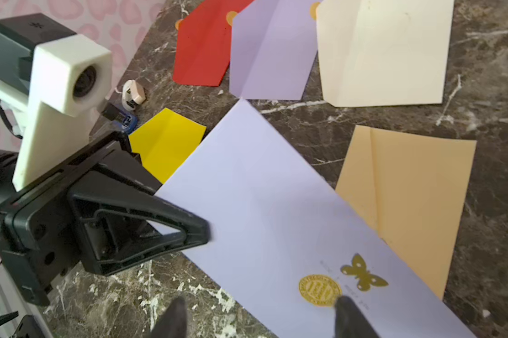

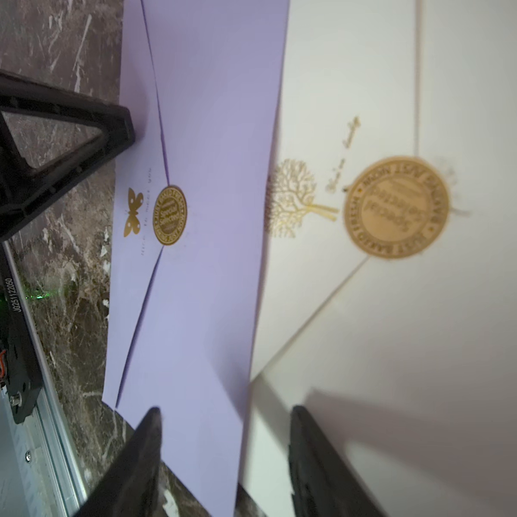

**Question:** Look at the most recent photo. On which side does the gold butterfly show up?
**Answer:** Left

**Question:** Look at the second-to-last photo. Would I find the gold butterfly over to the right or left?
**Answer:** Right

